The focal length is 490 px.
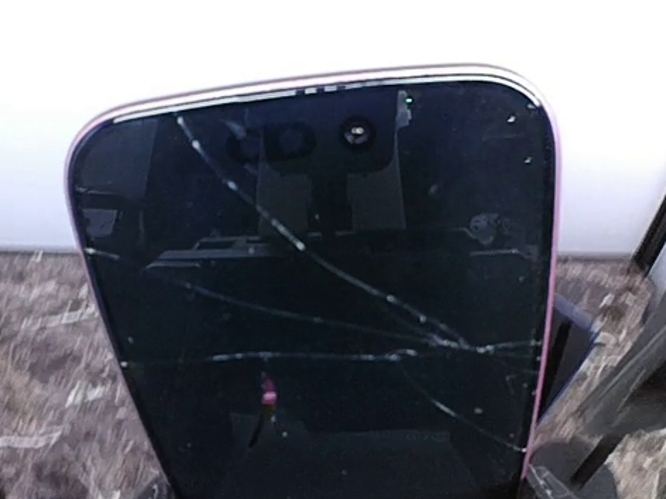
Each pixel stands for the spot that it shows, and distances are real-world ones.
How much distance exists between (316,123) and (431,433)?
5.2 centimetres

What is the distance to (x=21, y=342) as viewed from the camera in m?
0.494

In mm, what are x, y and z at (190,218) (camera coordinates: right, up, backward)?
(-19, 4, -64)

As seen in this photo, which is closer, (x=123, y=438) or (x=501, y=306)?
(x=501, y=306)

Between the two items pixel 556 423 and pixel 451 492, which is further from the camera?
pixel 556 423

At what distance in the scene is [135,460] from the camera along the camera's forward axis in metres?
0.409

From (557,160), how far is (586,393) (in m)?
0.561

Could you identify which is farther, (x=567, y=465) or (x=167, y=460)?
(x=567, y=465)

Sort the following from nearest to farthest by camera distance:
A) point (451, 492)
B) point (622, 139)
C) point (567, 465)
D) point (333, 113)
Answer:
point (333, 113) → point (451, 492) → point (567, 465) → point (622, 139)

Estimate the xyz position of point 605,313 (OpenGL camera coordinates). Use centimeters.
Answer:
(39.8, -9.4, -62.8)

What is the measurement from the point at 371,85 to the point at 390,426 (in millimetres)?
52

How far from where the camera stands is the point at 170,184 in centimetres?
6.2

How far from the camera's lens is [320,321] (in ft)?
0.224

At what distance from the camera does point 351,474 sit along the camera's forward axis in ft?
0.257

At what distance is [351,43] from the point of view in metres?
0.529

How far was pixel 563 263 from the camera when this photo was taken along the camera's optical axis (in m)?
0.712

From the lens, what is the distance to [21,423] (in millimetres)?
414

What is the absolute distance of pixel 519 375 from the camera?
7.1cm

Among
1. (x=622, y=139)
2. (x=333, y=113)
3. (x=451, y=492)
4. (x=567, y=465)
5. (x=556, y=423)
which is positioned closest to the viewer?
(x=333, y=113)

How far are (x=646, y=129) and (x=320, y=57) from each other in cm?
50.7

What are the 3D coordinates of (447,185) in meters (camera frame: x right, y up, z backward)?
(0.015, 0.008, -0.060)

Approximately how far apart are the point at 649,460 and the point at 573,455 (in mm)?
118

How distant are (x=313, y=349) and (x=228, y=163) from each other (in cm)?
2.9
